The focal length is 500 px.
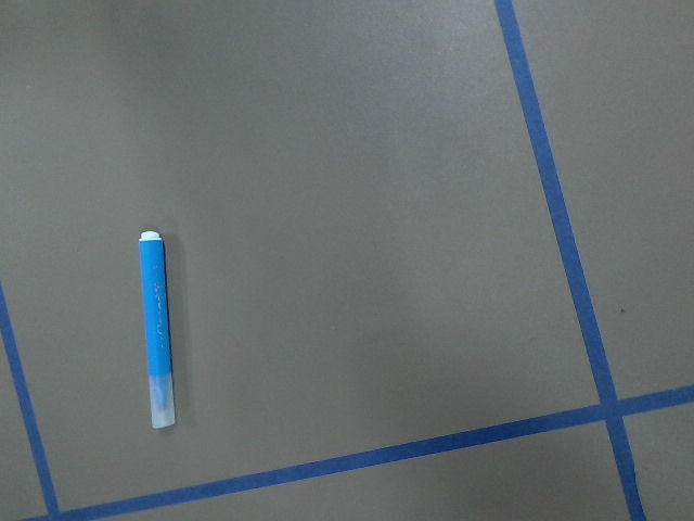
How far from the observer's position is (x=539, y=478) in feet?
1.021

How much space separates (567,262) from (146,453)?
312mm

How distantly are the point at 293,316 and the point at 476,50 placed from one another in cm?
20.8

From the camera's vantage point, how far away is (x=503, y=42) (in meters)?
0.312

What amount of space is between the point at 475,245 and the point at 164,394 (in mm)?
230

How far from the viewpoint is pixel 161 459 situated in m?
0.353

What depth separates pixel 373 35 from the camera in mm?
326

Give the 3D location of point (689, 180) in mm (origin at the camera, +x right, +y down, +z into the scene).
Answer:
(203, -46, 296)

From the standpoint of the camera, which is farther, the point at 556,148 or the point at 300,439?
the point at 300,439

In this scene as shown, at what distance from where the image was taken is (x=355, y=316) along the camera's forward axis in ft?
1.081

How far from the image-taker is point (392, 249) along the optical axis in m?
0.325

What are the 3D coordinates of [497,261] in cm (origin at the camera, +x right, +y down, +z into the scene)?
(9.4, 0.1, 31.5)

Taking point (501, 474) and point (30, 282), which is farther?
point (30, 282)

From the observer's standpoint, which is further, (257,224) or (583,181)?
(257,224)

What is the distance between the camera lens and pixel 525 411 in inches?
12.30

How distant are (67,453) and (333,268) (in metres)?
0.240

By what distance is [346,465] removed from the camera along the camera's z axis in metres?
0.331

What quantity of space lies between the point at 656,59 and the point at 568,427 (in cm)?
22.9

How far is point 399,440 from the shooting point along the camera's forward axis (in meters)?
0.325

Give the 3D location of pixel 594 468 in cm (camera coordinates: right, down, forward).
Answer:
(15.2, 12.8, 30.6)

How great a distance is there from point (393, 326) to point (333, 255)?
0.061m
